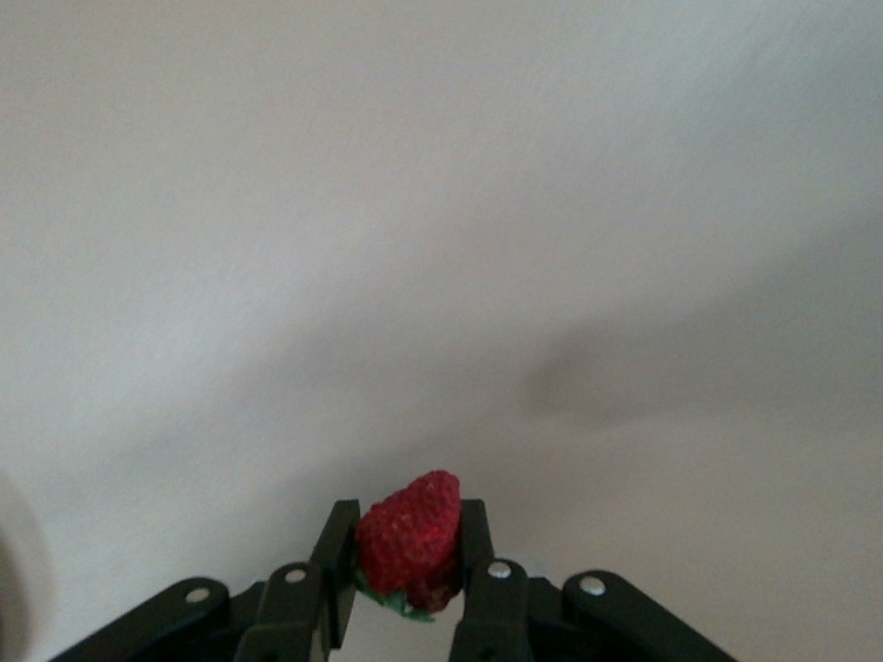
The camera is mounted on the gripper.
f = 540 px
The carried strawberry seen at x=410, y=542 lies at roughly 133 mm from the camera.
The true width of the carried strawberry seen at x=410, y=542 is 27 mm.
